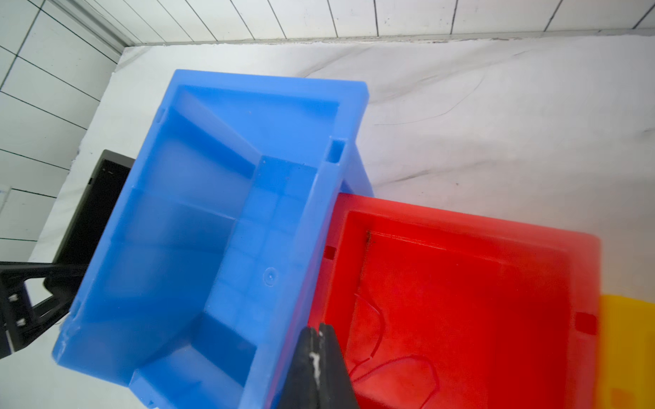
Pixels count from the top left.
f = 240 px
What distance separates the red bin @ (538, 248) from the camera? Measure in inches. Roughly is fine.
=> Approx. 4 inches.
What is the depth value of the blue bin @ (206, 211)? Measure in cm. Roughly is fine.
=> Approx. 22 centimetres.
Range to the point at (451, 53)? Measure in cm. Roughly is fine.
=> Approx. 23 centimetres.
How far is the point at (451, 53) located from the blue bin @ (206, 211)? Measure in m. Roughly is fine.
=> Approx. 0.27 metres.
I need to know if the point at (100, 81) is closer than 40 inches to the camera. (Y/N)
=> Y.
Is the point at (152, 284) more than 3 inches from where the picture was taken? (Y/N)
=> Y.
